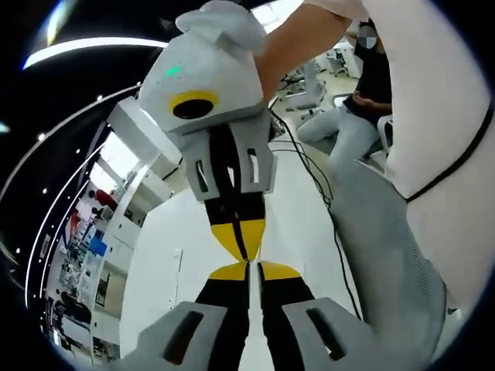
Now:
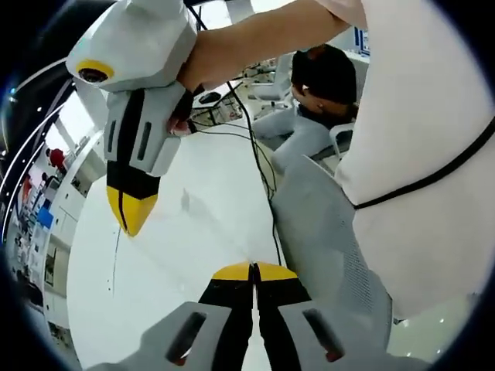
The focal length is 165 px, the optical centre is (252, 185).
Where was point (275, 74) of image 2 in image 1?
[305, 82]
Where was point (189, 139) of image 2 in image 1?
hidden
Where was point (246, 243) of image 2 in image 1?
[310, 254]
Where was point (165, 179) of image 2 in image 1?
hidden
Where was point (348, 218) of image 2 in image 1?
[402, 214]
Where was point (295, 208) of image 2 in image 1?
[354, 213]
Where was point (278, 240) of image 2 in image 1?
[340, 247]
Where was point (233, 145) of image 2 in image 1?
[284, 161]
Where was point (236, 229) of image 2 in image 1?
[299, 242]
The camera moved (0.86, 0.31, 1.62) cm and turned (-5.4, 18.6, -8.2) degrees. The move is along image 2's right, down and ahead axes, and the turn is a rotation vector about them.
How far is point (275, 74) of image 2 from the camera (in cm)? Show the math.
In image 1: (305, 82)
Lens distortion: too large to triangulate
Estimated depth ≈ 148.6 cm
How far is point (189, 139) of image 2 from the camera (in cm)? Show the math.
In image 1: hidden, so can't triangulate
Estimated depth ≈ 72.9 cm
